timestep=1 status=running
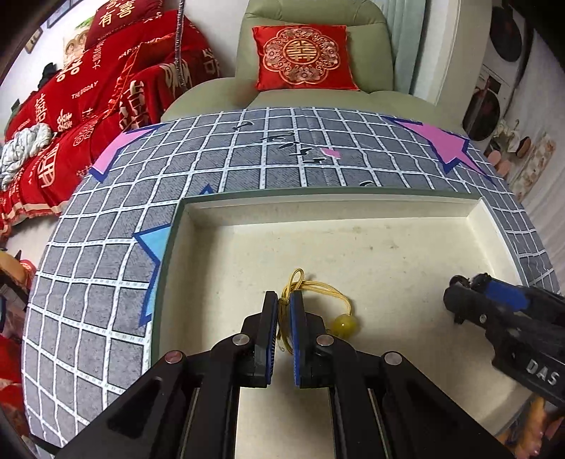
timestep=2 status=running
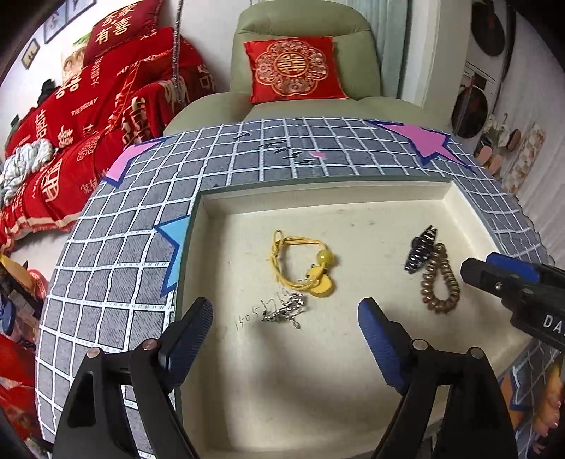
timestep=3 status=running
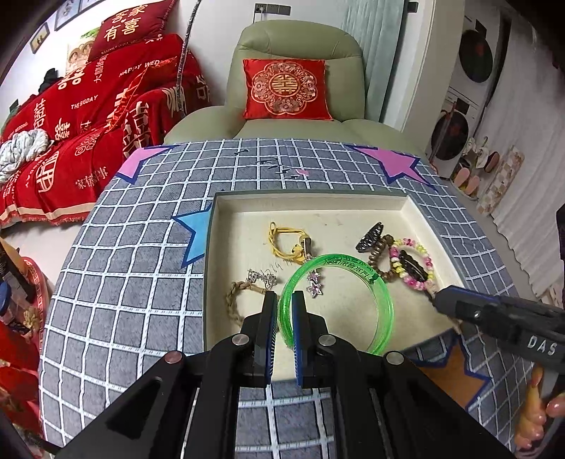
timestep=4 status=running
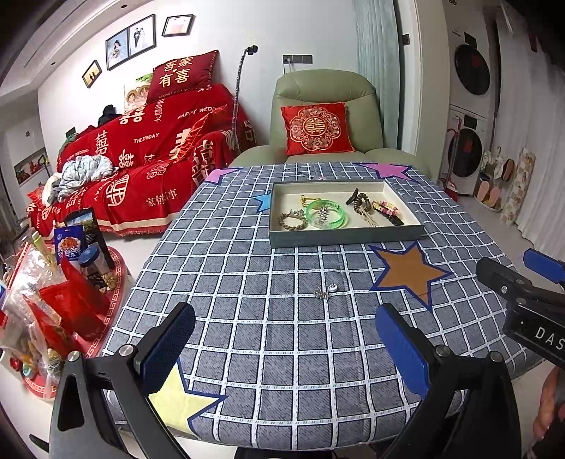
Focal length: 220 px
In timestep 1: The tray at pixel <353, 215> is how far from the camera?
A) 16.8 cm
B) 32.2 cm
A

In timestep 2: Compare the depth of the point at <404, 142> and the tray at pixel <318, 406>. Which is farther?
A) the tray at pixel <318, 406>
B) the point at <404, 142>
B

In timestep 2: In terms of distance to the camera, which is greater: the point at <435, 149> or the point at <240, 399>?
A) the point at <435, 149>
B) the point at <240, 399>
A

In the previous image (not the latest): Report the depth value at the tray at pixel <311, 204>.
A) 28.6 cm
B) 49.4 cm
A

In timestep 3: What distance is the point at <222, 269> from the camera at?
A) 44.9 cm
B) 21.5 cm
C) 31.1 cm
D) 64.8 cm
B

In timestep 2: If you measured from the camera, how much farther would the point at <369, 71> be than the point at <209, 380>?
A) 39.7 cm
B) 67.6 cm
B

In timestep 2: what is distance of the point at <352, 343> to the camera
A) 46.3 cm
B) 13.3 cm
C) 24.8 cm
B

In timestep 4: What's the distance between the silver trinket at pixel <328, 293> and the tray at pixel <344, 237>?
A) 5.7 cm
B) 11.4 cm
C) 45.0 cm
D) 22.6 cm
B

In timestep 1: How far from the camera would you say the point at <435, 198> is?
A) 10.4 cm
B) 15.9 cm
B

